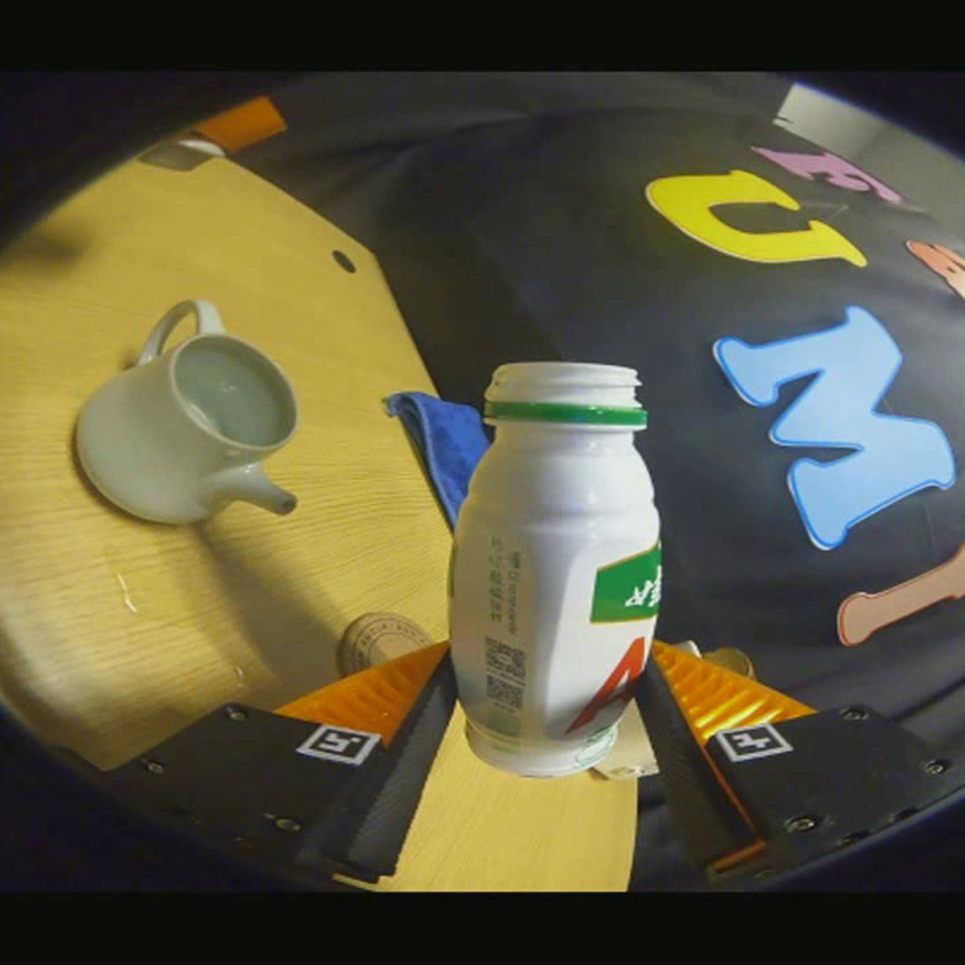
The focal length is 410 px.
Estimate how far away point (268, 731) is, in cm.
6.1
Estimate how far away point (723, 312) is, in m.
0.39
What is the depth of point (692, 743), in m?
0.08
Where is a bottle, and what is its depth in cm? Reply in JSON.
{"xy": [554, 578], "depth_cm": 9.2}
